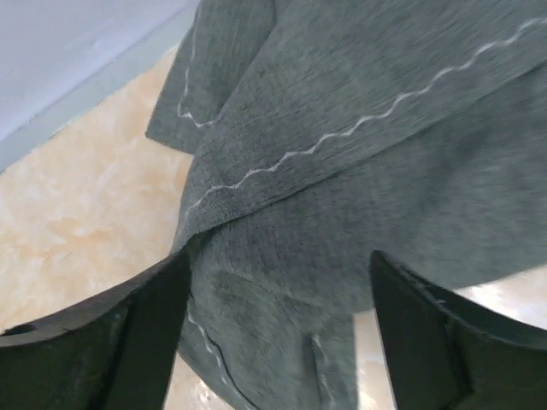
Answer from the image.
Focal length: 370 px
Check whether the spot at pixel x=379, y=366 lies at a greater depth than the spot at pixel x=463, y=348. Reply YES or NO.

YES

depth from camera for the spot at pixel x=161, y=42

Approx. 255 mm

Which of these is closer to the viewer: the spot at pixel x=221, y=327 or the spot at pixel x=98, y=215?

The spot at pixel x=221, y=327

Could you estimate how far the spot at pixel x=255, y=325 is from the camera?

Approx. 194 mm

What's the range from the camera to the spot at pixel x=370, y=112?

Approx. 191 mm

